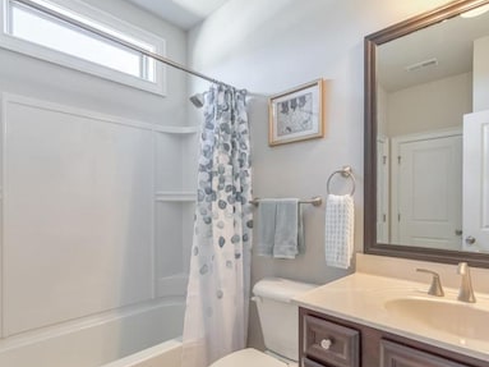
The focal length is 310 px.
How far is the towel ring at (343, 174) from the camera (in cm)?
153.6
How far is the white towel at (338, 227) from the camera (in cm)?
146.5
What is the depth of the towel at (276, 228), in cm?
172.7
